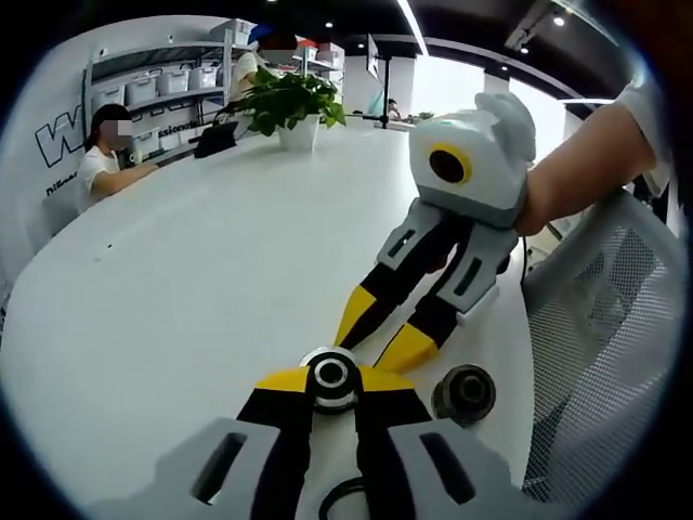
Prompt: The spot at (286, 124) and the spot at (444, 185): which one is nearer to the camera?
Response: spot at (444, 185)

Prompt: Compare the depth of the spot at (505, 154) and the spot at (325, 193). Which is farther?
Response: spot at (325, 193)

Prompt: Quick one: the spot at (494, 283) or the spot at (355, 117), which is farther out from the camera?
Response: spot at (355, 117)

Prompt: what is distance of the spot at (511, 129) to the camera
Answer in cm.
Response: 8.6

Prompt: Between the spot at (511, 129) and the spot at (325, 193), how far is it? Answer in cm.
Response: 32.4

